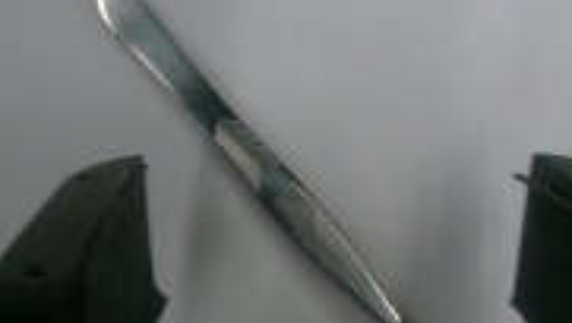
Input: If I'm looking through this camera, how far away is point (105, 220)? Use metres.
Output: 0.080
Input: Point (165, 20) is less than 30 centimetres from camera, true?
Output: Yes.
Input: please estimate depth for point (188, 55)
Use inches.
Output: 4.7
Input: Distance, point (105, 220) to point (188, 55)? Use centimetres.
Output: 4.6
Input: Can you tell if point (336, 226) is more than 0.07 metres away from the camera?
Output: Yes.
